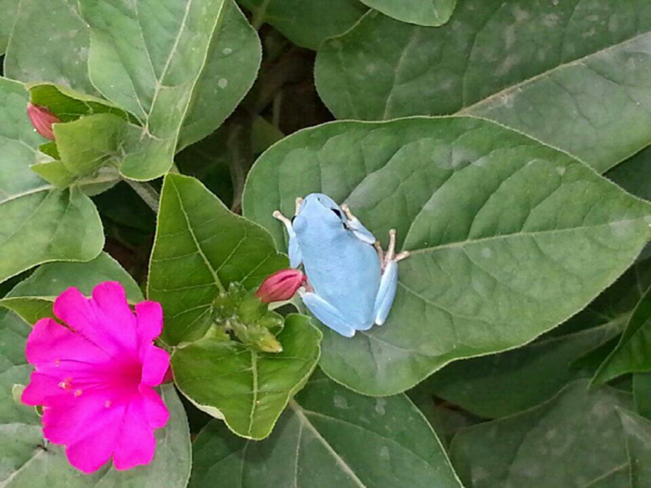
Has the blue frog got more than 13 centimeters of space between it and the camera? Yep.
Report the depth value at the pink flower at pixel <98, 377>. 25.1 centimeters.
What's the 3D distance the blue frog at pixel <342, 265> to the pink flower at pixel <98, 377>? 6.6 centimeters.
